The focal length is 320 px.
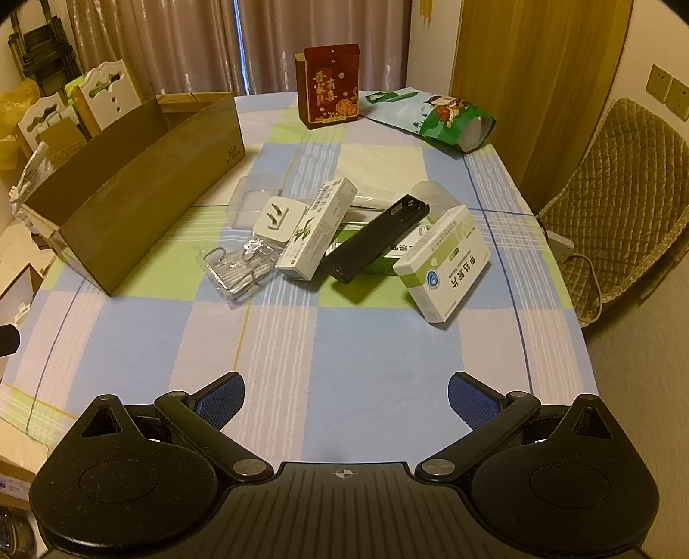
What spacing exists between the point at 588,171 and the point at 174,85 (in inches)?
75.57

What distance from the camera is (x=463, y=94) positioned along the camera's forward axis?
2.241 feet

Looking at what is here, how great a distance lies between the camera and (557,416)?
73 millimetres

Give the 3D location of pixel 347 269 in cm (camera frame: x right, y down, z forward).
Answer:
(0.4, -2.7, 31.4)

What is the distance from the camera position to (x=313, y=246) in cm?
33.2

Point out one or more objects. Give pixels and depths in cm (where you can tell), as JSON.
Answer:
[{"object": "green snack bag", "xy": [434, 117], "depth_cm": 50.3}, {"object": "clear plastic tray", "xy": [254, 200]}, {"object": "white plug adapter", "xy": [280, 221], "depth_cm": 36.2}, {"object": "red gift box", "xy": [329, 85], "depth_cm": 50.1}, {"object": "long white carton", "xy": [318, 228], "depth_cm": 33.4}, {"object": "quilted chair", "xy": [615, 193]}]

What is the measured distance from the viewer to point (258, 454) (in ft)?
0.824

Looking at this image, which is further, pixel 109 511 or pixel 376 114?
pixel 376 114

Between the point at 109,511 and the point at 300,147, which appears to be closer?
the point at 109,511

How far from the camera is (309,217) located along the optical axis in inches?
13.86

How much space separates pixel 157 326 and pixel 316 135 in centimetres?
43.9

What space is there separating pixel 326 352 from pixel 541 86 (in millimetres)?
894

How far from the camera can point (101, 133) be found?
1.259 ft

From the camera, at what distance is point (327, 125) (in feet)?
1.873

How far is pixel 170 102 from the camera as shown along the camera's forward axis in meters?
0.458

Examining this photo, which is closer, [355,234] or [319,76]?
[355,234]

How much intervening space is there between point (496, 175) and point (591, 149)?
1.710 ft

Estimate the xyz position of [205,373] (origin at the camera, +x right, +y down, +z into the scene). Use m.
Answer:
(-0.138, 0.076, 0.294)
